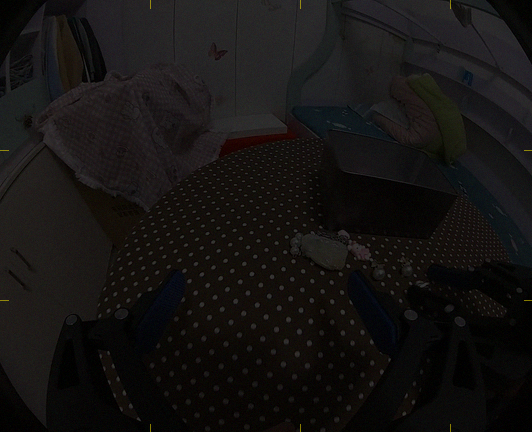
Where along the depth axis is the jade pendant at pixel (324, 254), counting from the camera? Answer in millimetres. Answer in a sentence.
Its depth is about 163 millimeters.
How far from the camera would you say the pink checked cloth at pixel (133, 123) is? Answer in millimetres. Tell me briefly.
507 millimeters, roughly.
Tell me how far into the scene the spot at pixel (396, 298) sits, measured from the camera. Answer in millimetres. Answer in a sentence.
Its depth is about 139 millimeters.
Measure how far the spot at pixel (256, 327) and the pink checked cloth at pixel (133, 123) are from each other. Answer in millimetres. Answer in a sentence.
That's roughly 676 millimeters.
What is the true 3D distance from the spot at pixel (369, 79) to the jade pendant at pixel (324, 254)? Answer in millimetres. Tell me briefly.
About 1838 millimeters.
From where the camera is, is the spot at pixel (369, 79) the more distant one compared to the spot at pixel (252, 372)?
Yes
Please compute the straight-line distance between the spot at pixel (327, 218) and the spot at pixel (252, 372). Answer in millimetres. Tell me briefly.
Roughly 146 millimeters in a straight line.
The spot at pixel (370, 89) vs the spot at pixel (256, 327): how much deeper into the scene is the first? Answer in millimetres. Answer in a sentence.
The spot at pixel (370, 89) is 1233 millimeters farther back.
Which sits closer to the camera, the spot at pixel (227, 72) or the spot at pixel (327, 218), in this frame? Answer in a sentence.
The closer one is the spot at pixel (327, 218).
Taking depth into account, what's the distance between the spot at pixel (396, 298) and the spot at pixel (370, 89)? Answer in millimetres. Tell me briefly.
Looks like 1864 millimeters.
